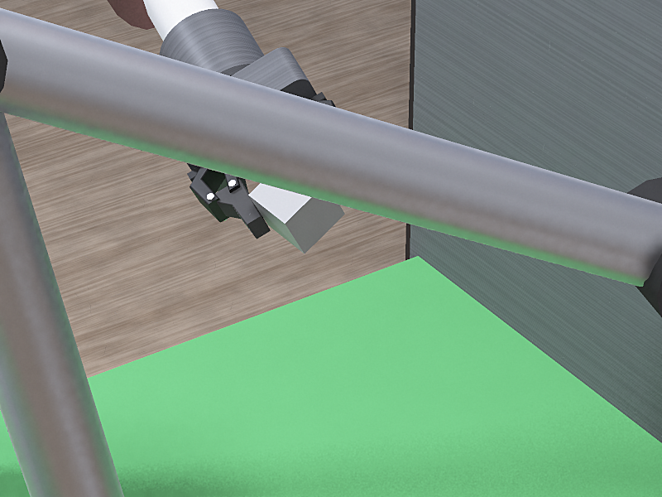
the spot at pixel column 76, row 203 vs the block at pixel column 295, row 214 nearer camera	The block at pixel column 295, row 214
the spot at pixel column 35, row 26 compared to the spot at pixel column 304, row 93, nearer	The spot at pixel column 35, row 26
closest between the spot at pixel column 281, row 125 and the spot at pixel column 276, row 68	The spot at pixel column 281, row 125
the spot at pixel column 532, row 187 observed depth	123 cm
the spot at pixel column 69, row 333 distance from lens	120 cm
